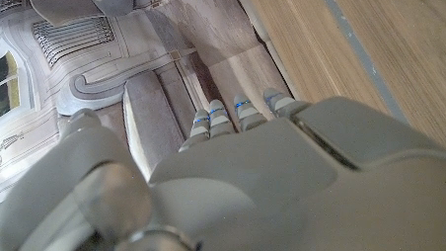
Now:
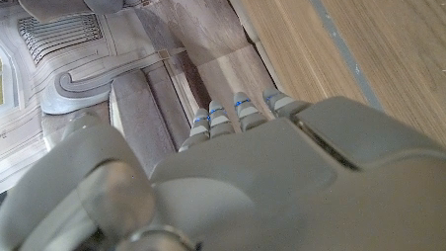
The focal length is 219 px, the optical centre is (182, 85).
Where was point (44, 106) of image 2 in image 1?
[60, 107]
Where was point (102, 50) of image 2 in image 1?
[114, 52]
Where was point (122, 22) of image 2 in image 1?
[133, 24]
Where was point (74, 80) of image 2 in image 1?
[88, 82]
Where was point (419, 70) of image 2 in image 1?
[440, 72]
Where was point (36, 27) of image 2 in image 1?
[49, 30]
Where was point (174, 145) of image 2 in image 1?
hidden
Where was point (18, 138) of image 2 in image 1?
[35, 139]
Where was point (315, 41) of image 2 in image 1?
[329, 42]
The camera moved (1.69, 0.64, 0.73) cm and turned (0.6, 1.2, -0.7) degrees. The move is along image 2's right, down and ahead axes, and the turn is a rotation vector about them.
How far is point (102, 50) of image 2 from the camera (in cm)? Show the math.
Match in image 1: (114, 52)
Lens distortion: small
Without the rotation = (114, 52) rotated by (-0.6, -1.2, 0.7) degrees = (109, 53)
Disparity in x = 109 - 102 = 7 px, too small to triangulate
Depth by eye ≈ 52.8 cm
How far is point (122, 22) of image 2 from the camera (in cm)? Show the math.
Match in image 1: (133, 24)
Lens distortion: small, but non-square pixels can throw off triangulation
Depth by eye ≈ 58.6 cm
